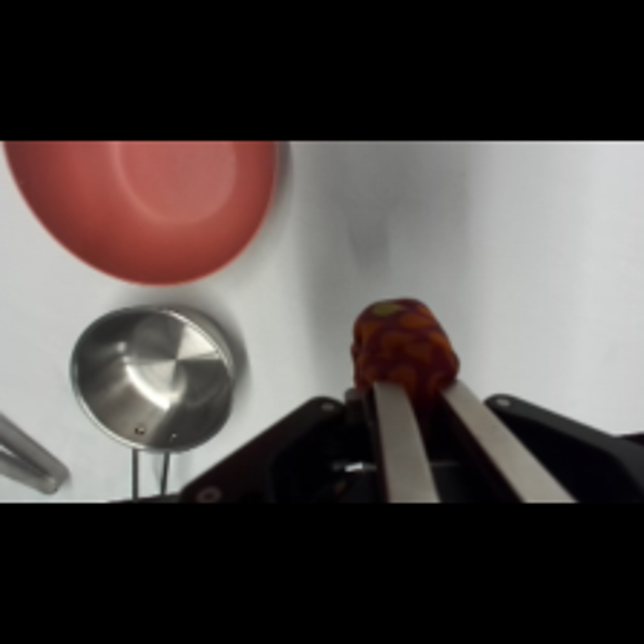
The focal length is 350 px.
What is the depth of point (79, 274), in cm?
30.3
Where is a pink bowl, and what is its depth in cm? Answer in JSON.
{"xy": [159, 214], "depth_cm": 28.4}
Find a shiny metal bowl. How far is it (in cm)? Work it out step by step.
Position in the image: (150, 378)
Edge pixels: (153, 309), (153, 449)
Size in pixels = 449 - 309 = 140 px
True size ≈ 12.6 cm
Distance = focal length · true size / size in pixels = 350 · 12.6 / 140 = 31.5 cm
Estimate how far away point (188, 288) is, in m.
0.31
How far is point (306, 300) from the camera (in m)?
0.31
